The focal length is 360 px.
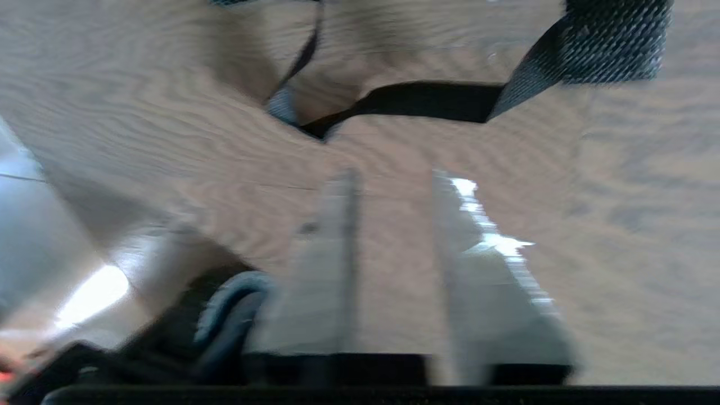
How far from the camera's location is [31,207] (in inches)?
25.77

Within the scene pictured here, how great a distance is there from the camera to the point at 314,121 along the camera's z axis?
0.309m

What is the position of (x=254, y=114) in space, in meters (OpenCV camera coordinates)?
(-0.099, -0.084, 0.335)

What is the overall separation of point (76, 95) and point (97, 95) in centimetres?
4.1

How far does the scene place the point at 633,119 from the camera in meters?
0.221

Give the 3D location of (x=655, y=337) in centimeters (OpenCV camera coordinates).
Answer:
(25.7, 11.6, 31.2)

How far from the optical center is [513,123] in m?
0.250

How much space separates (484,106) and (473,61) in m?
0.031

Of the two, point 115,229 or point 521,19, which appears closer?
point 521,19

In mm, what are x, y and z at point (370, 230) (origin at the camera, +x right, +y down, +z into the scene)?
(10, 26, 367)

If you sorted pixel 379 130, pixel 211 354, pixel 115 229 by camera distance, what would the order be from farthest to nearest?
pixel 115 229 → pixel 211 354 → pixel 379 130

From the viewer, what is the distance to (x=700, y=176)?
0.739 feet

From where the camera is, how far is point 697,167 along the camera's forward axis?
0.731 feet

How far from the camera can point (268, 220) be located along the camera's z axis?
424 millimetres

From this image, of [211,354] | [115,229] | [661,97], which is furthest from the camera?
[115,229]

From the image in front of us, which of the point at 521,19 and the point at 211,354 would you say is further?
the point at 211,354

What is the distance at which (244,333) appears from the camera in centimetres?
43.5

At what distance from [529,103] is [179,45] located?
29.5cm

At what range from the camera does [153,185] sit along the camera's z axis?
475 millimetres

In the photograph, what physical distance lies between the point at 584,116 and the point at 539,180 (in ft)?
0.180

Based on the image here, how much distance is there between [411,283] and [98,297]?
79.9 cm

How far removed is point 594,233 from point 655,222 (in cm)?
3.8
